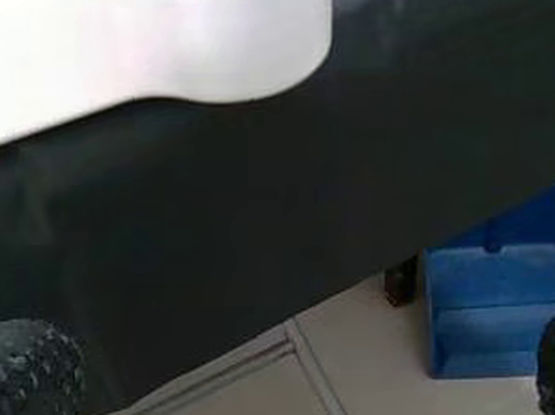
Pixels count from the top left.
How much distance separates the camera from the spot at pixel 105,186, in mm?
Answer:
It's roughly 200 millimetres from the lens.
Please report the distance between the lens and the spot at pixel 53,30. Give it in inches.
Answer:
Close to 7.2 inches.
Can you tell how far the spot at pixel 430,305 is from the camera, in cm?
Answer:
104.3 centimetres, roughly.
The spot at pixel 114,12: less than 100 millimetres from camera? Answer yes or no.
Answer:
No.
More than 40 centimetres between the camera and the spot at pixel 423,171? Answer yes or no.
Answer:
No.
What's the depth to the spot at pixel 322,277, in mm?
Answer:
Roughly 237 millimetres.
